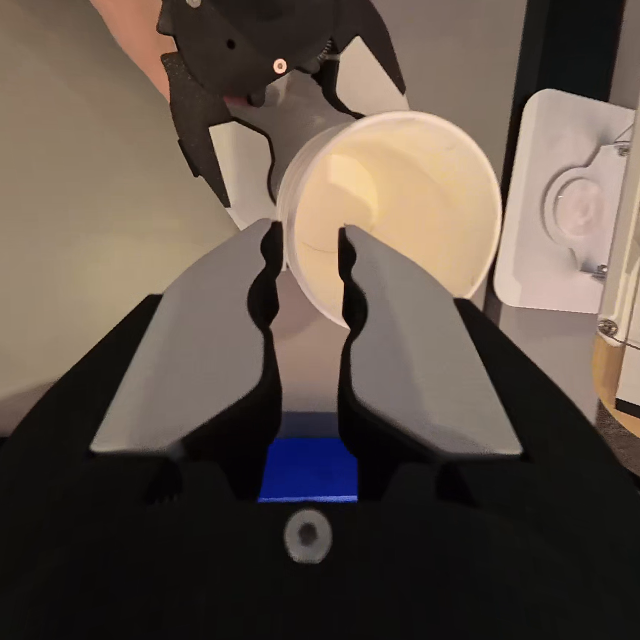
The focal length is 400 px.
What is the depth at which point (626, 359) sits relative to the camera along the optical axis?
300 mm

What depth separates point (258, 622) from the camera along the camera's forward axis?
0.156 ft

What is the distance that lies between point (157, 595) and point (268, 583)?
12mm

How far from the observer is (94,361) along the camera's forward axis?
77 mm

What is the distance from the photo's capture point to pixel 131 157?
0.304 metres

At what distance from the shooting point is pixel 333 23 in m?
0.163

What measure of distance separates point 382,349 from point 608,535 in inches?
1.62

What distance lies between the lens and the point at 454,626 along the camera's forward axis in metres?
0.048

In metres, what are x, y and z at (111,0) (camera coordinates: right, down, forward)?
(-0.105, -0.162, 0.175)

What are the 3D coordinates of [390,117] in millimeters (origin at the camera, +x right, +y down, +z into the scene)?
(26, -76, 138)

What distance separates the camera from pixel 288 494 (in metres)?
0.309

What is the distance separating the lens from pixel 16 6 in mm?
254

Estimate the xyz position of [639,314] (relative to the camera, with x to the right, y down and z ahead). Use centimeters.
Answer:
(22.4, -0.8, 28.8)

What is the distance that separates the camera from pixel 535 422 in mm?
71

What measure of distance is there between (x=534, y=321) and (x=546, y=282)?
1.79 inches
